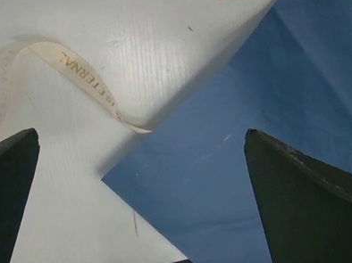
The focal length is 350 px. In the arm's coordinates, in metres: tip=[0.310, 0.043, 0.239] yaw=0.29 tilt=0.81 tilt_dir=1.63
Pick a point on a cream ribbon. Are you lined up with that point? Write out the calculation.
Cream ribbon: at (62, 61)
Spot straight below the gripper: (94, 93)
Error right in the image ≈ -0.031 m
Error up in the image ≈ 0.034 m
Image right, in the arm's axes = (cos(yaw), sin(yaw)) = (cos(0.29), sin(0.29)) = (0.958, 0.286)
Image up, in the arm's axes = (-sin(yaw), cos(yaw)) = (-0.286, 0.958)
Move = error right × image right + error up × image up = -0.031 × (0.958, 0.286) + 0.034 × (-0.286, 0.958) = (-0.039, 0.024) m
Goal = tip + move = (0.310, 0.043) + (-0.039, 0.024) = (0.271, 0.067) m
Length of the move = √((-0.039)² + 0.024²) = 0.046 m
Lined up (within 0.02 m)? 0.046 ≥ 0.02, so no
